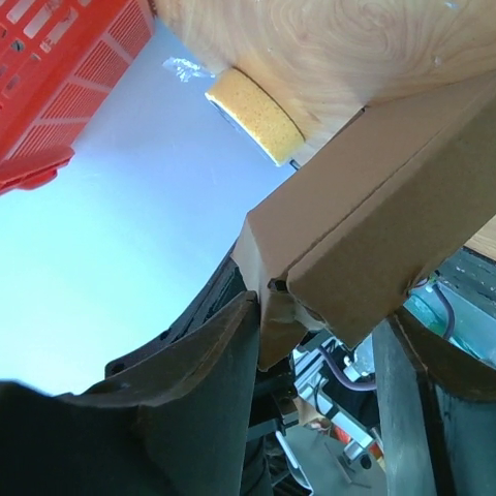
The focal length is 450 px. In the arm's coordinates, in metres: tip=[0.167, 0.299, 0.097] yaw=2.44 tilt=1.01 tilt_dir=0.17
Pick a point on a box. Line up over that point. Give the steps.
Box: pixel (431, 160)
Spot straight below the gripper: (481, 117)
Error right in the picture ≈ -0.003 m
Error up in the picture ≈ 0.039 m (measured in the arm's xy plane; from this camera angle, the point appears below the landing spot)
Picture right, in the arm's axes = (cos(yaw), sin(yaw)) = (cos(2.44), sin(2.44)) = (-0.764, 0.645)
Picture up, in the arm's axes = (-sin(yaw), cos(yaw)) = (-0.645, -0.764)
Move = error right × picture right + error up × picture up = -0.003 × (-0.764, 0.645) + 0.039 × (-0.645, -0.764) = (-0.023, -0.032) m
Target = tip + move = (0.167, 0.299) + (-0.023, -0.032) = (0.144, 0.267) m
Distance to move = √((-0.023)² + (-0.032)²) = 0.039 m
Lined up before the move (within 0.02 m)? 0.039 ≥ 0.02, so no
